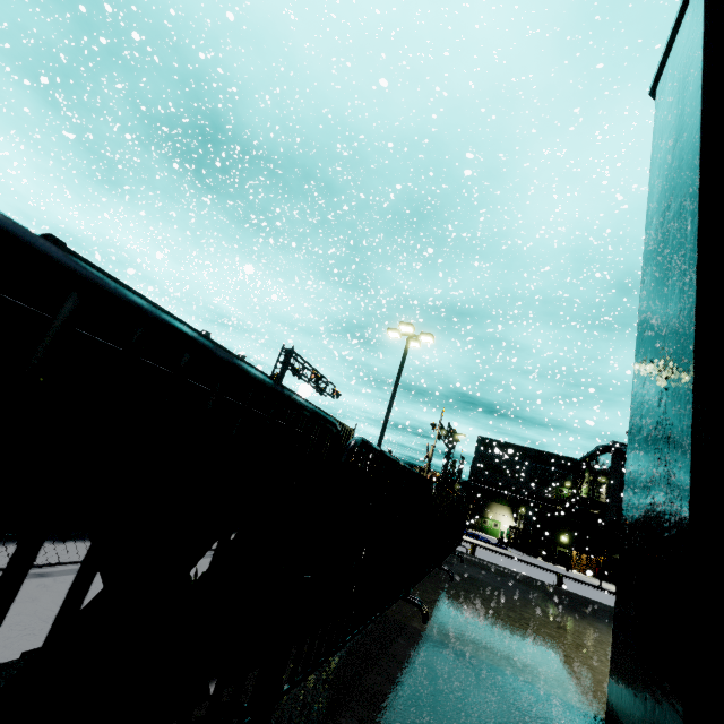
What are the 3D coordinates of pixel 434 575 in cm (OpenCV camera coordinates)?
(91, 265, 450)

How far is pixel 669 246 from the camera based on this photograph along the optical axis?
2.31 meters

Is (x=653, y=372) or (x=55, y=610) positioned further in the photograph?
(x=55, y=610)

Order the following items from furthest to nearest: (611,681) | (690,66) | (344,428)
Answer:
(344,428)
(690,66)
(611,681)

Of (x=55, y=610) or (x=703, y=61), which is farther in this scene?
(x=55, y=610)

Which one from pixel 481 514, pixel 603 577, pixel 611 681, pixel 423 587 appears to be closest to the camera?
pixel 611 681

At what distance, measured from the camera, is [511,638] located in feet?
9.71

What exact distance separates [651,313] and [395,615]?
9.02 ft

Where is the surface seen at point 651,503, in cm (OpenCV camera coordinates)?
(151, 74, 189)

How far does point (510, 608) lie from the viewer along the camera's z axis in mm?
4043

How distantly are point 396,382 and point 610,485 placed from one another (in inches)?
1480

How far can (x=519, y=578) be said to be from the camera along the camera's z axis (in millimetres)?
6645

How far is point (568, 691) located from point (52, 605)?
5.36 metres

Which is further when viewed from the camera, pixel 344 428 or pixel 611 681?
pixel 344 428

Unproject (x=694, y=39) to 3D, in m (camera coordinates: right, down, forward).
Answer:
(2.35, -2.29, 2.56)

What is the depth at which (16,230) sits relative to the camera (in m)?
0.38

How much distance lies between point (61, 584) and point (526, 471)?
2505 inches

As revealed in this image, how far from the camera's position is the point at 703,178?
2010 millimetres

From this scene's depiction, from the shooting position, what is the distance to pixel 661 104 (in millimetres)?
3137

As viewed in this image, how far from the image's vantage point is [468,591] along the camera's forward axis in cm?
422

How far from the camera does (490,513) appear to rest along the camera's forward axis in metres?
58.1

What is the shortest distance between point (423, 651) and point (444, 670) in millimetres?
188

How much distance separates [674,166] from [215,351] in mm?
3297
